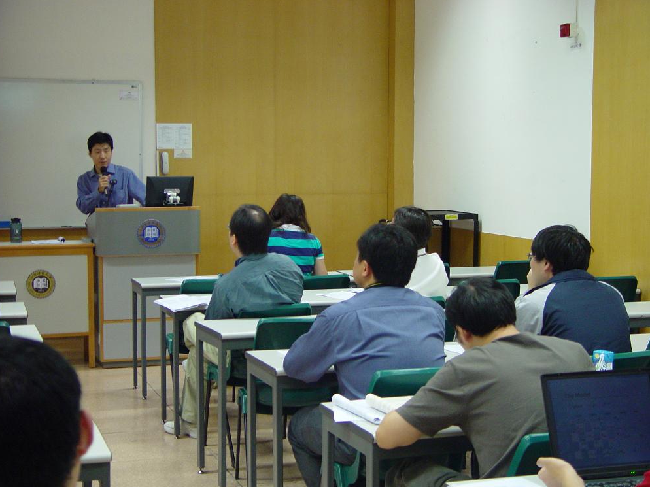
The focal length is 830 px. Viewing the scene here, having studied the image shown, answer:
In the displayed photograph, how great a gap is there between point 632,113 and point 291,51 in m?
4.10

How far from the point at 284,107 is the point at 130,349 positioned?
11.3 feet

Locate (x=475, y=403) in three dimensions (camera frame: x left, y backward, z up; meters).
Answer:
(-0.40, -2.22, -0.43)

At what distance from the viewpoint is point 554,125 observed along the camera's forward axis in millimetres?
6655

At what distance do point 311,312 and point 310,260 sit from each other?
112 centimetres

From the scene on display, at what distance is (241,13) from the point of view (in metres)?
8.59

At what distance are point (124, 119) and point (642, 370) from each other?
687 cm

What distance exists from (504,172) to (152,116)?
3493mm

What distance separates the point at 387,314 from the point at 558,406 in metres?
1.03

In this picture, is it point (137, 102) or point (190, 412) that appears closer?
point (190, 412)

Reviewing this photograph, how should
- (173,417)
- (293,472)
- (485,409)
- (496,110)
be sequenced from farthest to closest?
1. (496,110)
2. (173,417)
3. (293,472)
4. (485,409)

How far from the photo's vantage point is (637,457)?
1988 mm

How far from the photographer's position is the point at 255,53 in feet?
28.4

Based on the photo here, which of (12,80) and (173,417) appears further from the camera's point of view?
(12,80)

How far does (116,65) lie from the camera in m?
8.13

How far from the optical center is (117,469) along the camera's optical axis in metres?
4.15

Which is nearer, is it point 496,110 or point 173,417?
point 173,417

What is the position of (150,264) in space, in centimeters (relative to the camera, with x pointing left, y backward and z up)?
(135, -641, -16)

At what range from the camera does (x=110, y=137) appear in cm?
718

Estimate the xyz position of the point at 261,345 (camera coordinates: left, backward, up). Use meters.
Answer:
(0.27, -3.58, -0.44)

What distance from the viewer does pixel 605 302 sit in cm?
337

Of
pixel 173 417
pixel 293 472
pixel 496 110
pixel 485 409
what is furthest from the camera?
pixel 496 110

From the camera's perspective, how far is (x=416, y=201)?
9070mm
